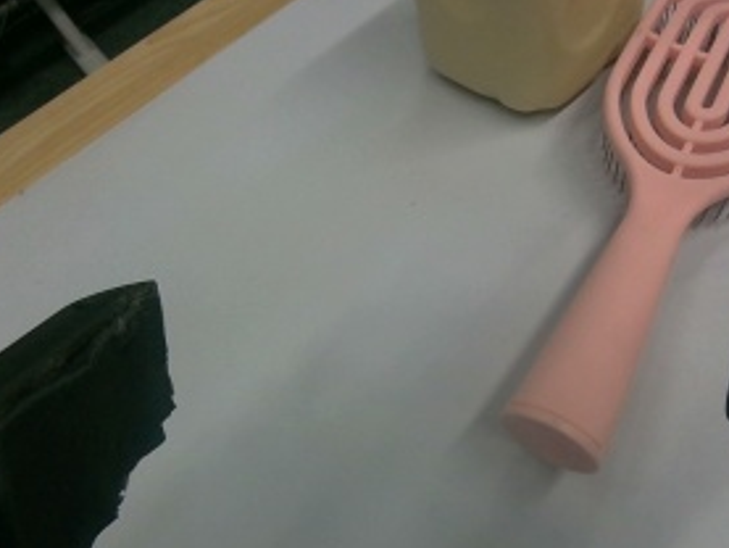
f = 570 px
Camera-wise, the cup at <527, 30> or the spot at <109, 196>, which is closer?
(A) the spot at <109, 196>
(B) the cup at <527, 30>
B

I want to know how far the cup at <527, 30> is from the spot at <109, 196>.
(A) 21.6 cm
(B) 47.1 cm
(C) 4.6 cm
(D) 9.9 cm
A

Range to the spot at <169, 151>?
(A) 30.6 cm
(B) 16.3 cm
(C) 8.7 cm
(D) 57.4 cm
A

How far away does the brush at <680, 167> sit from the point where this was shot?
(A) 37.6 cm
(B) 19.6 cm
B

What's the as-the-crow-flies distance from the brush at <680, 167> to the spot at <303, 180>?
(A) 15.9 cm
(B) 8.9 cm
A

Which has the lower depth value, the spot at <206, 246> or the spot at <548, 433>?
(A) the spot at <548, 433>
(B) the spot at <206, 246>
A

Along the viewing direction, how far away is the spot at <677, 196>?
(A) 31.3 cm
(B) 11.8 cm
(C) 19.2 cm
C

i need the depth for the spot at <303, 180>
(A) 27.2 cm
(B) 6.4 cm
(C) 13.2 cm
A

